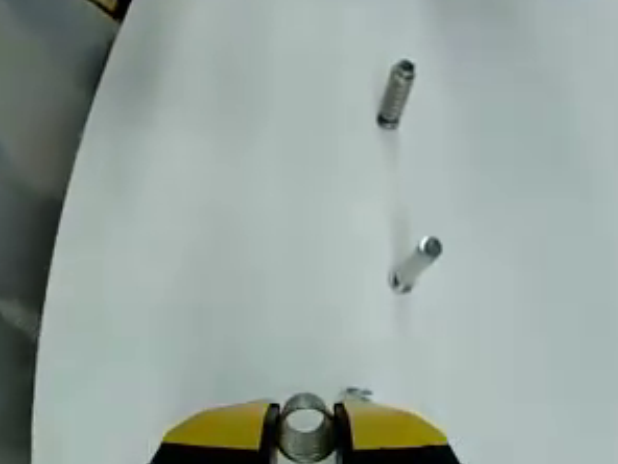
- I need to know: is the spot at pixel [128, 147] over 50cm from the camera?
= no
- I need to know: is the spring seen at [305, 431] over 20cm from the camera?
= no
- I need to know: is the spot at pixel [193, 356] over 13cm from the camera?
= yes
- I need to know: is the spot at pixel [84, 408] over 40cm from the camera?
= no
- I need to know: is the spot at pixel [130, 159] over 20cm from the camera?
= yes
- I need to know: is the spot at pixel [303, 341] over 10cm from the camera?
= yes
